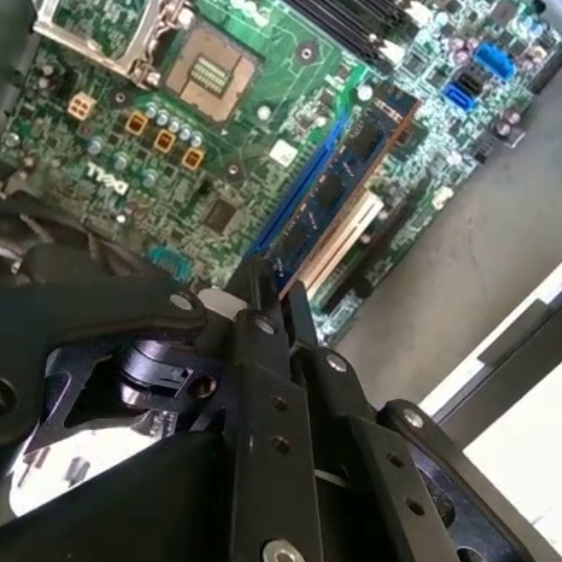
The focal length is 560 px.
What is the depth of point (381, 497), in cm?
8.0
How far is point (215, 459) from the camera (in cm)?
8.4
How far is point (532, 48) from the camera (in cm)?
29.7
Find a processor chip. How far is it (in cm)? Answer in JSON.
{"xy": [213, 70], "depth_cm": 30.7}
